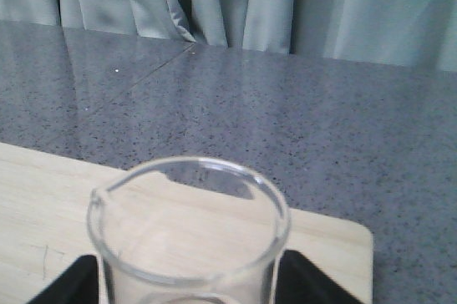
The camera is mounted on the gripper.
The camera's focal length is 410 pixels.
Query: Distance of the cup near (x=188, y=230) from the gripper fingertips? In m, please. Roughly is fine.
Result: 0.06 m
